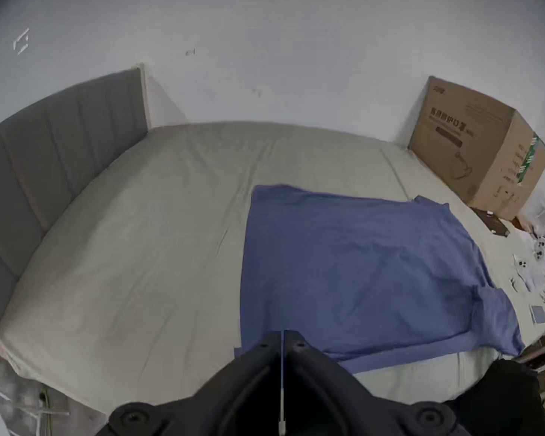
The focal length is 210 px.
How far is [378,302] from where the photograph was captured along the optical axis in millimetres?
302

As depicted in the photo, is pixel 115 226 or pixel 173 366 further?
pixel 115 226

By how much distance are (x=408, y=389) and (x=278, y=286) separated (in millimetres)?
260

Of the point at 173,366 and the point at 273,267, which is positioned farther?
the point at 273,267

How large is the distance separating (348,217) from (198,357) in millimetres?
410

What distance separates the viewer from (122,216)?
1.406 feet

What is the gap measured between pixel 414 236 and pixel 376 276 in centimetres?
20.0

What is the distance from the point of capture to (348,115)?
1.032 m

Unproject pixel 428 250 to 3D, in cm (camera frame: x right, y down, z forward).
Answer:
(36.4, 6.5, 40.6)

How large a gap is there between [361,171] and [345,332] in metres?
0.576

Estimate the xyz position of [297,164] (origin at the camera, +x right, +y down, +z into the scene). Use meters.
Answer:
(0.077, -0.173, 0.668)

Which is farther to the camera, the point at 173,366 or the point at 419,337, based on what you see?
the point at 419,337

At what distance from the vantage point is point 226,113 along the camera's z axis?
1020 millimetres

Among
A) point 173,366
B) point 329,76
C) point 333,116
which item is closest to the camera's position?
point 173,366

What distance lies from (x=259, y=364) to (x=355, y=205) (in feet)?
1.629

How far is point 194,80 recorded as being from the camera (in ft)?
2.932

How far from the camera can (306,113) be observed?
1034mm

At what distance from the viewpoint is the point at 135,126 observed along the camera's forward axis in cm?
83.6

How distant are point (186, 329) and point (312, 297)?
0.637ft

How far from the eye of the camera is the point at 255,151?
2.386ft

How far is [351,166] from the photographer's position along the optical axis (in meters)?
0.706

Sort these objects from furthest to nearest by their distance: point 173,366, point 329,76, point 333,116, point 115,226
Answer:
point 333,116 → point 329,76 → point 115,226 → point 173,366

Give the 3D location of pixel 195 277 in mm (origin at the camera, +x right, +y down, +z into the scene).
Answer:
(-127, 94, 322)
